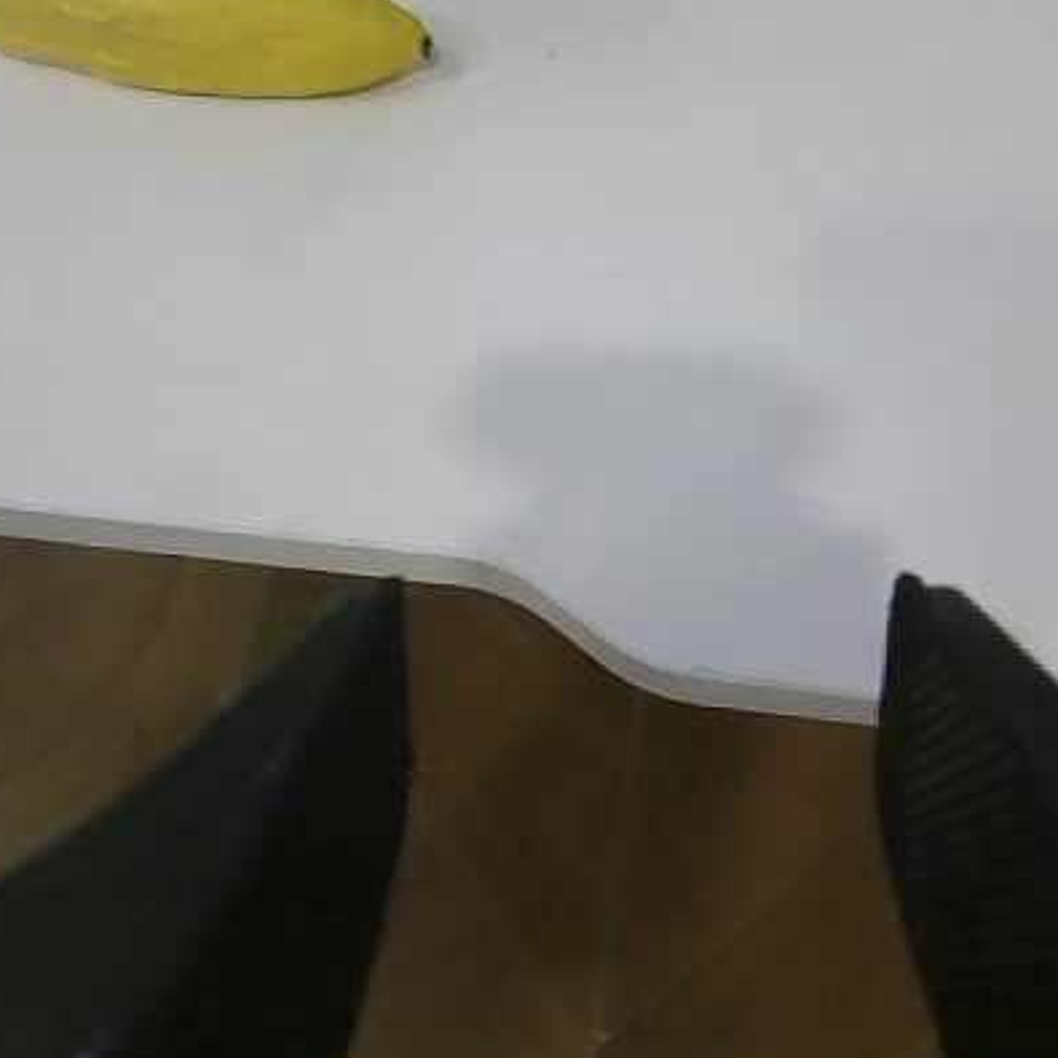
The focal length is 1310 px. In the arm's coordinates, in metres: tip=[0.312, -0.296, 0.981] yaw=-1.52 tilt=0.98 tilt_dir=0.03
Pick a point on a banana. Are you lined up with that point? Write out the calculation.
Banana: pixel (145, 20)
Spot straight below the gripper: (602, 988)
Gap right in the picture ≈ -0.141 m
Gap up in the picture ≈ 0.277 m
Picture right, in the arm's axes = (cos(yaw), sin(yaw)) = (cos(-1.52), sin(-1.52)) = (0.051, -0.999)
Picture up, in the arm's axes = (-sin(yaw), cos(yaw)) = (0.999, 0.051)
Move = gap right × picture right + gap up × picture up = -0.141 × (0.051, -0.999) + 0.277 × (0.999, 0.051) = (0.270, 0.155) m
Target = tip + move = (0.312, -0.296) + (0.270, 0.155) = (0.582, -0.141) m
Length of the move = √(0.270² + 0.155²) = 0.311 m
Lined up (within 0.02 m)? 0.311 ≥ 0.02, so no
